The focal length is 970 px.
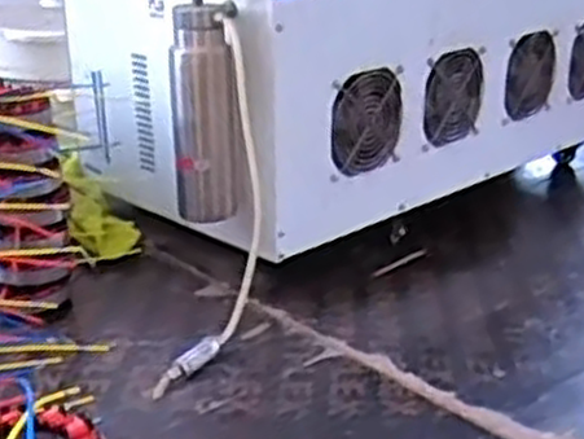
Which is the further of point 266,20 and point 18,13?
point 18,13

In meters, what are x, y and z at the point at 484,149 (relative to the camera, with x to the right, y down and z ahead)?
(0.246, -0.089, 1.238)

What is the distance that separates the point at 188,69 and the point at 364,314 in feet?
1.005

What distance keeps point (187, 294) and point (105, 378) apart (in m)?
0.165

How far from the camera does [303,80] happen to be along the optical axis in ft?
3.231

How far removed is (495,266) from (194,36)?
462mm

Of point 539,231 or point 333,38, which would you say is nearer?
point 333,38

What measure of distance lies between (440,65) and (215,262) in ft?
1.142

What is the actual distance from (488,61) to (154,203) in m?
0.442

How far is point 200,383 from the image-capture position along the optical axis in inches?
34.72

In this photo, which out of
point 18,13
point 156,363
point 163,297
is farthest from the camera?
point 18,13

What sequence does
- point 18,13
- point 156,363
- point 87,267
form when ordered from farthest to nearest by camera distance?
point 18,13
point 87,267
point 156,363

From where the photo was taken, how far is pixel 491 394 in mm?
860

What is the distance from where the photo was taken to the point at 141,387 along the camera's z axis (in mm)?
874

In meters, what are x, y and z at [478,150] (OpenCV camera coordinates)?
(0.236, -0.086, 1.227)

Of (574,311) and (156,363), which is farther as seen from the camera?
(574,311)

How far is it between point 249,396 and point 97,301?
27.1 centimetres

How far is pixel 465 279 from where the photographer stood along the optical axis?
1.114 meters

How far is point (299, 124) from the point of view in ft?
3.290

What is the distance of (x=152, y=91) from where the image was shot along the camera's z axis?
109.8 cm

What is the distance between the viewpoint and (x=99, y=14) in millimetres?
1146

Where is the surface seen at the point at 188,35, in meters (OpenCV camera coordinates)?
(-0.099, -0.176, 0.941)

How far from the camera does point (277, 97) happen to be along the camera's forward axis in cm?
97.5
